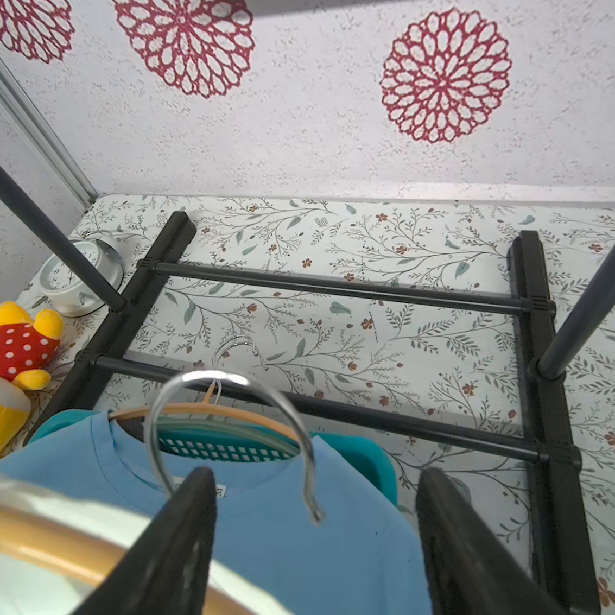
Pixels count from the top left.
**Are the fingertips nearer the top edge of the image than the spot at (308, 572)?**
yes

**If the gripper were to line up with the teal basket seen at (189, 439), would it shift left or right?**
left

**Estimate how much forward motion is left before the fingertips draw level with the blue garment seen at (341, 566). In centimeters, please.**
7.5 centimeters

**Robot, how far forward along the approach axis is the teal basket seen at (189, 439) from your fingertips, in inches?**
7.0 inches

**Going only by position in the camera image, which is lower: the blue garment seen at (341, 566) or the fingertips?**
the blue garment seen at (341, 566)

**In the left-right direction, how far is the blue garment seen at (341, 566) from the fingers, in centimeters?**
right 1.5 centimeters

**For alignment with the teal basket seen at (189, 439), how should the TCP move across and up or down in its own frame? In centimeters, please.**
left 12.1 centimeters, then down 18.5 centimeters

